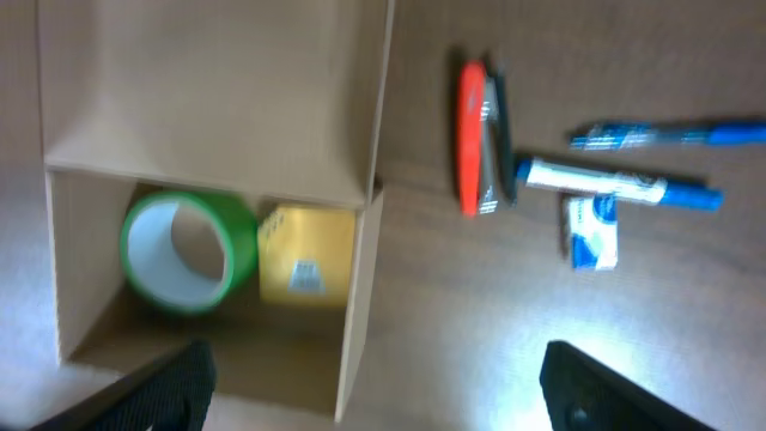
Along the tool axis, the blue pen located at (x=642, y=189) sits beyond the tool tip by 7 in.
Ignoring sideways offset, the hollow green tape roll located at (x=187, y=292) is ahead of the fingertips along the gripper's axis by 7 in.
Measured sideways from the fingers, the position of the blue pen located at (x=642, y=189) is 7 in to the right.
Relative to the jaws, the side-to-side position of the hollow green tape roll is 6 in to the left.
